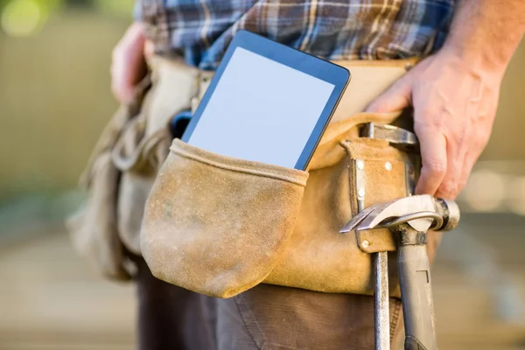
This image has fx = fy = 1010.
Estimate how far the tablet near <266, 102> lies from the leather tool pouch near <269, 215> in the physical scene.
1) 273 millimeters 2) 64 millimeters 3) 132 millimeters
3
how far between the hammer head near <408, 214> and pixel <334, 216>
1) 44 millimeters 2) 88 millimeters
2
For this photo, is the leather tool pouch near <269, 215> or pixel <160, 300> closer to the camera?
1) the leather tool pouch near <269, 215> 2) pixel <160, 300>
1
What is the depth value of the hammer head near <408, 214>?
1) 4668 millimeters 2) 998 millimeters 3) 1669 millimeters 4) 2792 millimeters
2
Which is farther out, the tablet or pixel <139, 165>?
1) the tablet 2) pixel <139, 165>
2
is the camera less than 2000 millimeters away from pixel <334, 216>
1) No 2) Yes
2
i need the depth for pixel <164, 213>
1) 4013 millimeters 2) 7860 millimeters 3) 2049 millimeters 4) 1046 millimeters
4
